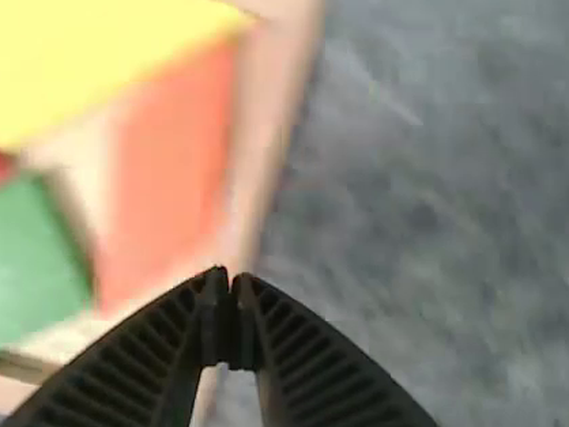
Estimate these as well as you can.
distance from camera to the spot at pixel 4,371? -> 15.9 cm
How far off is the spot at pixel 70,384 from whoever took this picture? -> 9.3 cm
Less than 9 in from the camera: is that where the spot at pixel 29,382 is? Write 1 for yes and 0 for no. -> 1
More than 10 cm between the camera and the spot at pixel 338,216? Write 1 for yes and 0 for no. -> 1
